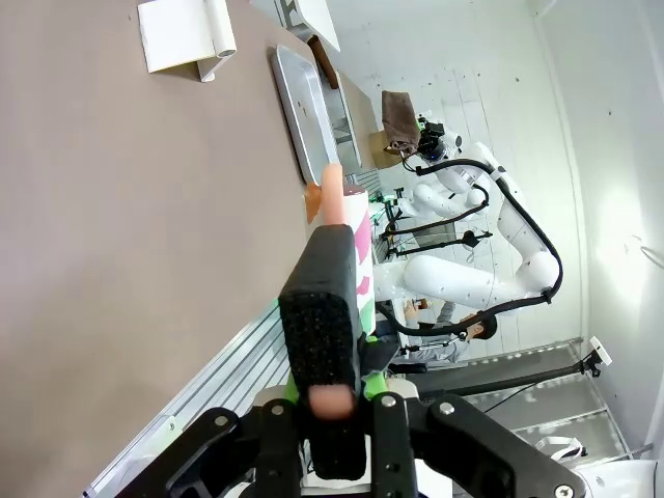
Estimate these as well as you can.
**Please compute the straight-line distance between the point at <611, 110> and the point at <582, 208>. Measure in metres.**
1.39 m

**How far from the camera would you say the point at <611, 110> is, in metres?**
2.28 m

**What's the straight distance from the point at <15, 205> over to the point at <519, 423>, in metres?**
3.98 m

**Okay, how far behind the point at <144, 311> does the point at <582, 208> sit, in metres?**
3.11 m

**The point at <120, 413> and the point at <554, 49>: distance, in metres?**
4.29 m

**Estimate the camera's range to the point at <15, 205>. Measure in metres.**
0.21 m

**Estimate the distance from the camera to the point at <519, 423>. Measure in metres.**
3.22 m

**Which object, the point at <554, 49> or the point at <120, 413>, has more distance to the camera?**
The point at <554, 49>

